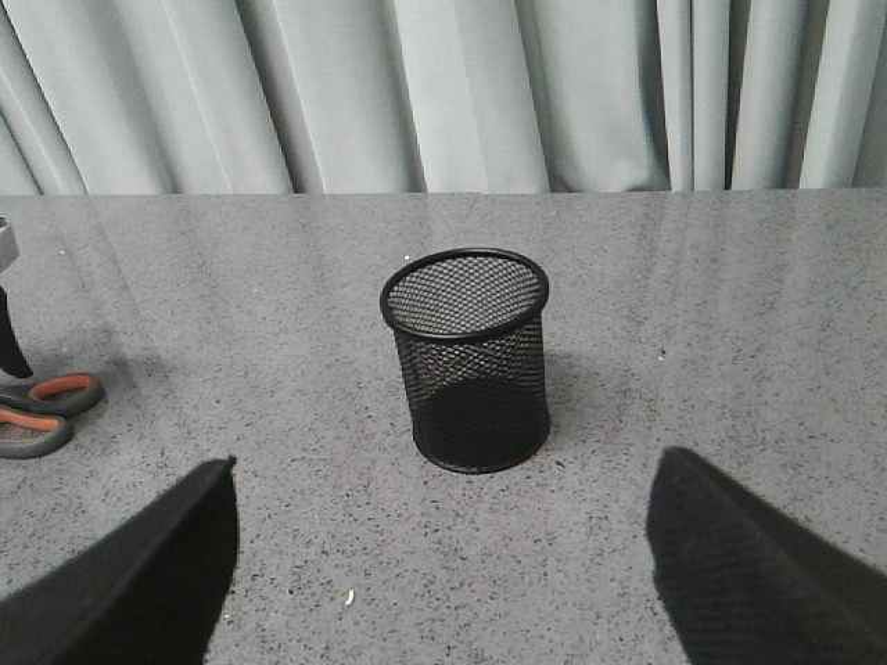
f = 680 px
Tell me if the scissors is further right than the fingers.
No
If the gripper moves 10 centimeters in the direction it points, is it still short of the scissors, or not?
Yes
